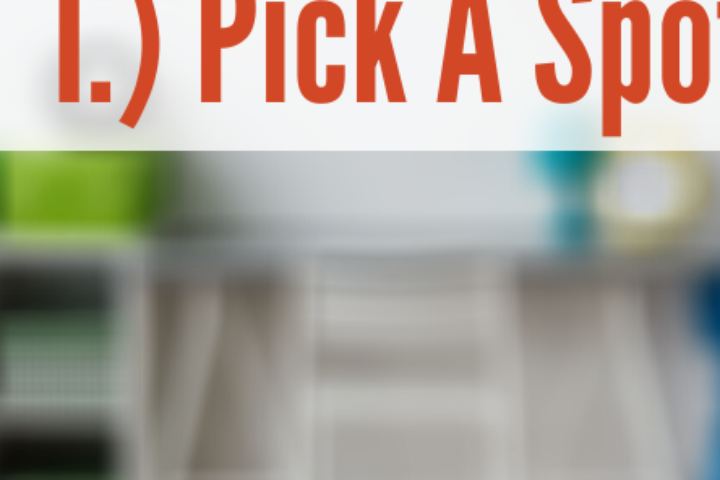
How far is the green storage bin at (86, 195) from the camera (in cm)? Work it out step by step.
Edges: (0, 190), (155, 190)
Actual size ~ 32.2 cm
Size in pixels = 155 - 0 = 155 px
Focal length ~ 1750 px
Depth = focal length * actual size / size in pixels = 1750 * 32.2 / 155 = 363.5 cm
